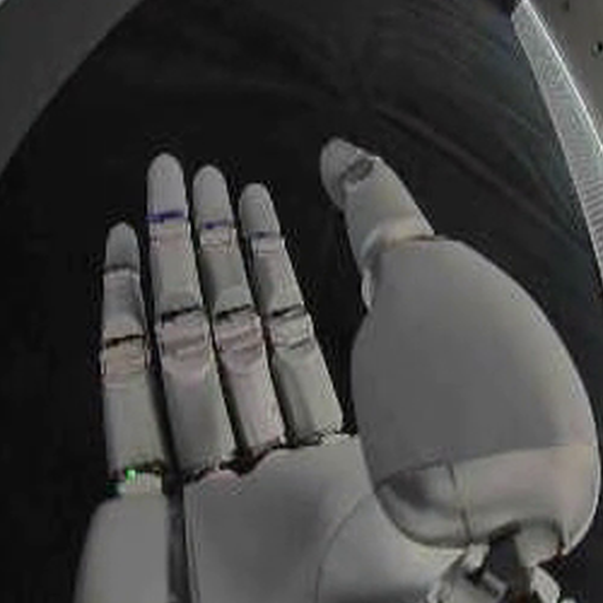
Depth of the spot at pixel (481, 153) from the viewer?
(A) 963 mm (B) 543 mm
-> (A)
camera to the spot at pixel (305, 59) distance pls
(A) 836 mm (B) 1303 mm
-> (A)
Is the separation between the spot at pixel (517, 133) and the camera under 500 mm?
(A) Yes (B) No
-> (B)
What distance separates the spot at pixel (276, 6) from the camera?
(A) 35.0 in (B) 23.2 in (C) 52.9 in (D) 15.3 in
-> (A)
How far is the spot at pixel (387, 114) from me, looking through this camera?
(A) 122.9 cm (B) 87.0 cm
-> (B)
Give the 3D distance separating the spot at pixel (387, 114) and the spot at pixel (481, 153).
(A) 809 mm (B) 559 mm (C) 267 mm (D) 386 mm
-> (D)
